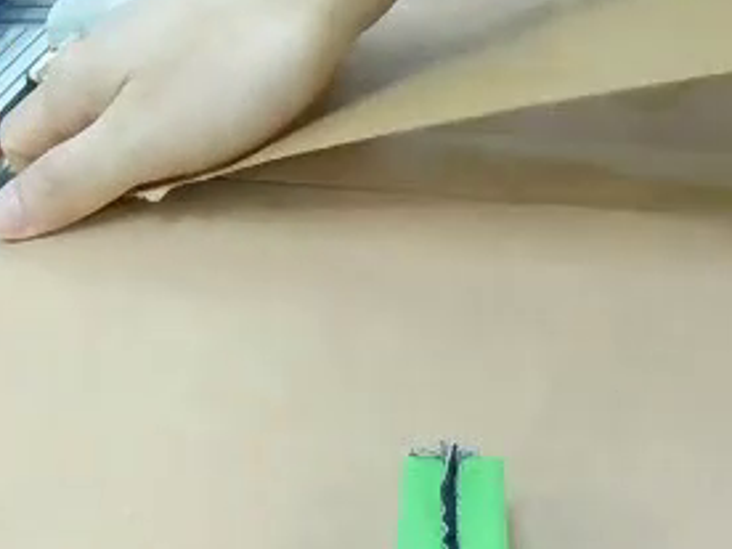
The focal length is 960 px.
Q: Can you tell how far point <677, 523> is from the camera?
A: ~15.2 cm
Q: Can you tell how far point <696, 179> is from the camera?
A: ~21.2 cm
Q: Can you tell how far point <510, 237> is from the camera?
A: ~20.9 cm
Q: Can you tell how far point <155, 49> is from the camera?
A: ~24.0 cm
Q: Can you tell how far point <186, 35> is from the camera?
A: ~23.5 cm
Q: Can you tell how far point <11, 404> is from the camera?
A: ~20.7 cm
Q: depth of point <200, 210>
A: ~24.9 cm
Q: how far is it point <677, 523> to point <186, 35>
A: ~16.4 cm
